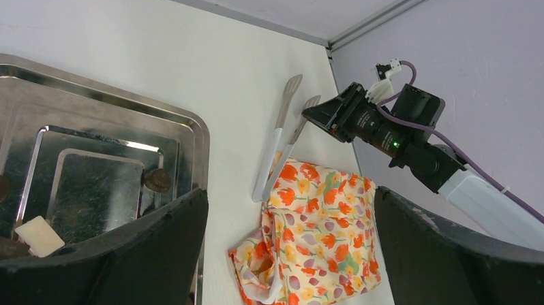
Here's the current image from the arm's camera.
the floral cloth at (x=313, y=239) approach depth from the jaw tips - 14.8 cm
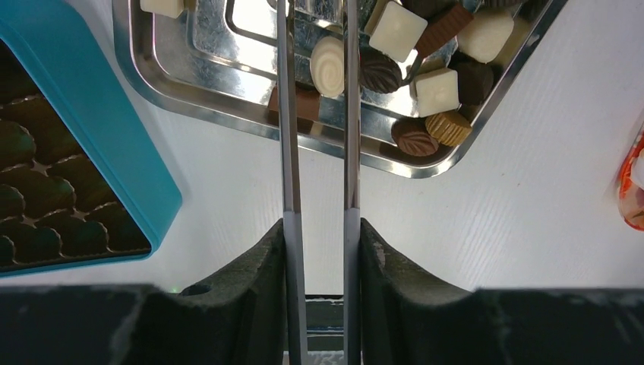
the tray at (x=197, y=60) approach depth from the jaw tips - 12.8 cm
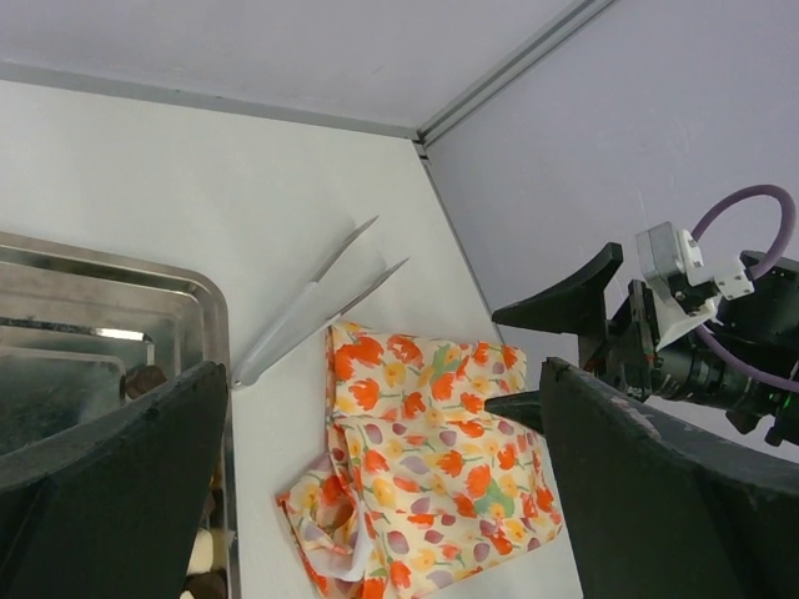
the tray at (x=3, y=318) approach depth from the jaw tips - 15.2 cm
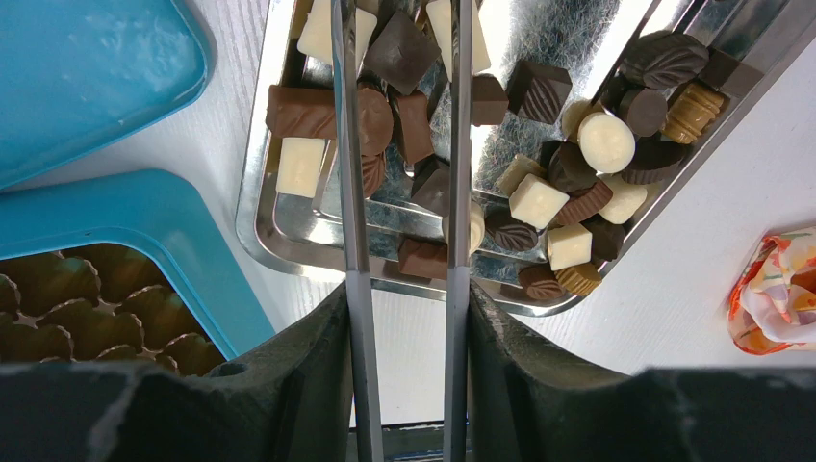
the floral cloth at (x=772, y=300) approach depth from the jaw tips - 8.1 cm
